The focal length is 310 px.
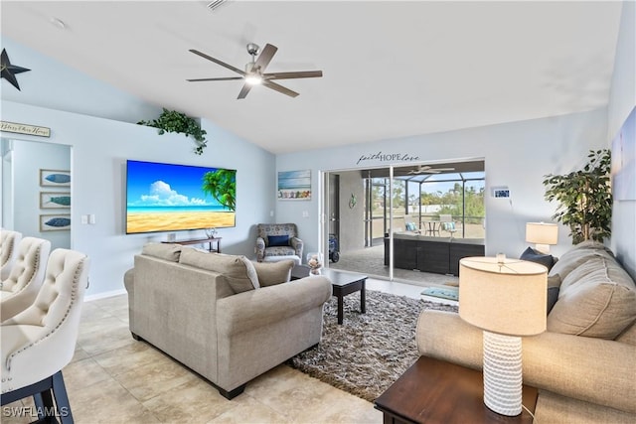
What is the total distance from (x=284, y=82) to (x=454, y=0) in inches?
88.5

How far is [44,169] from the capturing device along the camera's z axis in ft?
15.0

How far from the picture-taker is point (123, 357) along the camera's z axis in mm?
2670

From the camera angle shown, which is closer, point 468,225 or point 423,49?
point 423,49

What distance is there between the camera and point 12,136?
3.82 metres

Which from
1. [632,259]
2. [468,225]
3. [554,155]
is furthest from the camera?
[468,225]

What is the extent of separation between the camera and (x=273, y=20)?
119 inches

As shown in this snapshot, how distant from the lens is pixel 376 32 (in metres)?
2.99

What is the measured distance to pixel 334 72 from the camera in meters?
3.80

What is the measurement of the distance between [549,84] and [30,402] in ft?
17.5

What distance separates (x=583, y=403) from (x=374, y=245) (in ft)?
21.3

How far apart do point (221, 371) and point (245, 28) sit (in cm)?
316

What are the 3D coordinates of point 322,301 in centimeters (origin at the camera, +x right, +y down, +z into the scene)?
(4, 77, 269)

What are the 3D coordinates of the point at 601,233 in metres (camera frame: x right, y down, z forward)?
(3.00, 0.23, 3.32)

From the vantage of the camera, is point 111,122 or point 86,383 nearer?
point 86,383

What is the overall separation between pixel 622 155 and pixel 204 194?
5520 mm

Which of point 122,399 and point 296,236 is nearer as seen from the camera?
point 122,399

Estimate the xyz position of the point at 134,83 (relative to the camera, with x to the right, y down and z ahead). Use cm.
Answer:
(-280, -196, 479)

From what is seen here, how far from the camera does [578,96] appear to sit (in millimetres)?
3578

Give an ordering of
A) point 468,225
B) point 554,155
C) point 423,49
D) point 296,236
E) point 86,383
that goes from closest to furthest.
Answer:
point 86,383
point 423,49
point 554,155
point 468,225
point 296,236

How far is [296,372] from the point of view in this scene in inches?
96.7

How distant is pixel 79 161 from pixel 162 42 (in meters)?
2.07

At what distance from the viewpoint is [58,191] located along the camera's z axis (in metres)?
4.66
